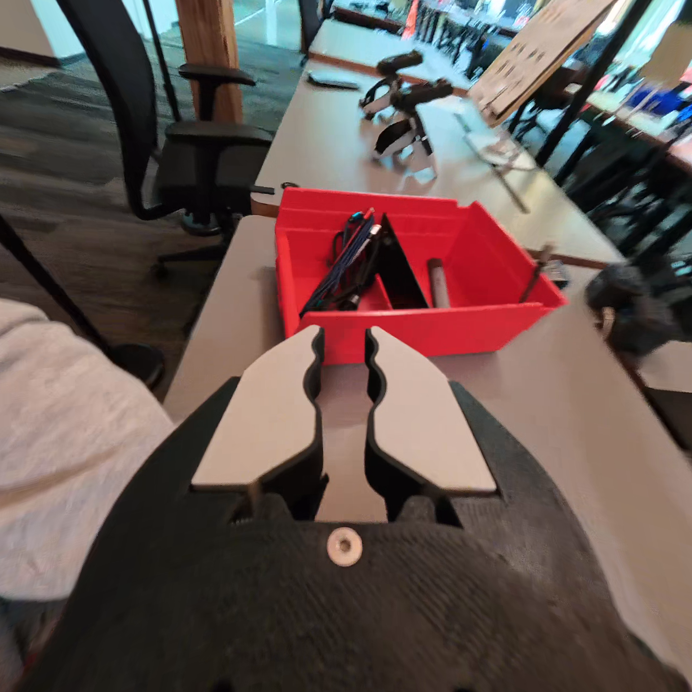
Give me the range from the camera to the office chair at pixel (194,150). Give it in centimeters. Approx. 70.0 cm.
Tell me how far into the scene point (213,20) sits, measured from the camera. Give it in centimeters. Approx. 111.3 cm.
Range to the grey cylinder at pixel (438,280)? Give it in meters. Approx. 0.441 m.
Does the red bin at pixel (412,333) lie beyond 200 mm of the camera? Yes.
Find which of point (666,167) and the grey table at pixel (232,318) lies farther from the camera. Point (666,167).
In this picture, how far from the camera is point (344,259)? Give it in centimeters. Approx. 36.5 cm.
